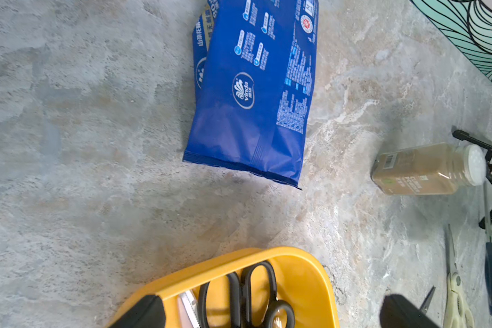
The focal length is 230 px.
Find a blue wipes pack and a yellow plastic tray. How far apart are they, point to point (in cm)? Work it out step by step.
Blue wipes pack: at (254, 30), depth ≈ 19.5 cm
Yellow plastic tray: at (303, 282), depth ≈ 19.6 cm
Offset across the image ≈ 20.1 cm
Depth offset = 19.6 - 19.5 = 0.1 cm
Total distance = sqrt(offset across the image^2 + depth offset^2) = sqrt(20.1^2 + 0.1^2) = 20.1 cm
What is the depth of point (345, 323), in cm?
27.2
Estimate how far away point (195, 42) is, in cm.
19.7
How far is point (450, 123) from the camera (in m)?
0.44
